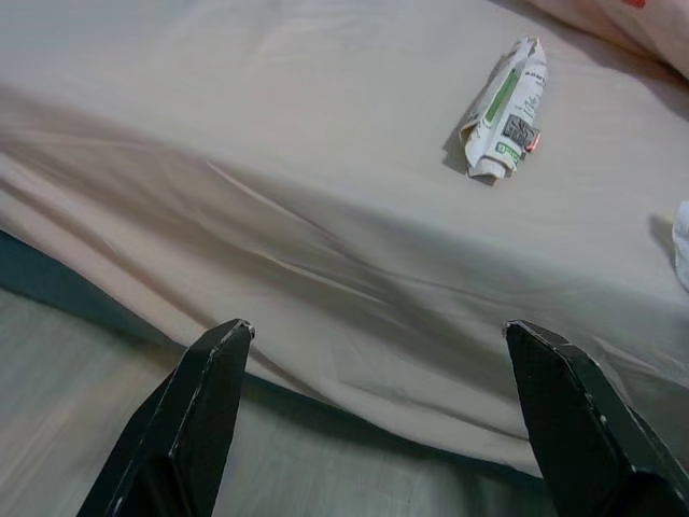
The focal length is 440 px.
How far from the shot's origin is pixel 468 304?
0.264m

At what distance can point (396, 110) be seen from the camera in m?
0.310

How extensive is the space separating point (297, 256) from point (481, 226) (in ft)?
0.381

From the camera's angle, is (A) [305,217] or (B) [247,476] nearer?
(A) [305,217]

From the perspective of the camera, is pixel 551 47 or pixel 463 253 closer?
pixel 463 253

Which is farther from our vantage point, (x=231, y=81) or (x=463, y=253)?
(x=231, y=81)

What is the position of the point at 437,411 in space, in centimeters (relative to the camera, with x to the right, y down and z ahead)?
(7.5, 12.7, 34.7)

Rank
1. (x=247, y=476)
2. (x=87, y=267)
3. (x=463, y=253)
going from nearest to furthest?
(x=463, y=253), (x=87, y=267), (x=247, y=476)

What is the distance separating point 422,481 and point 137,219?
469mm

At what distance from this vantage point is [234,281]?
32.3 cm

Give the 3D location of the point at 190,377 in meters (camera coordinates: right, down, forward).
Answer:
(-0.028, 0.023, 0.081)

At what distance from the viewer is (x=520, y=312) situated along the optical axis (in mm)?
256

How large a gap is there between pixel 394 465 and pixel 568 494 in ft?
1.763

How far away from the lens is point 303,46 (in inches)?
13.66

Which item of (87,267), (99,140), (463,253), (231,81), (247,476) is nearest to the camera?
(463,253)

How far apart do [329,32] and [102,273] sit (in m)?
0.269

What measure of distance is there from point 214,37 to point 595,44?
12.52 inches

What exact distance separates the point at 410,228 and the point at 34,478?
0.569 meters

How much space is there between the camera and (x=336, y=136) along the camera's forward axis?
0.289 meters

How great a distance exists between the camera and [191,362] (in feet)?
0.277

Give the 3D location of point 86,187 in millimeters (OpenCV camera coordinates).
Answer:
(-180, -45, 309)

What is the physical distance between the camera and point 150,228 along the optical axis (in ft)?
1.032

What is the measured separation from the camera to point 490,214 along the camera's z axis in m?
0.260
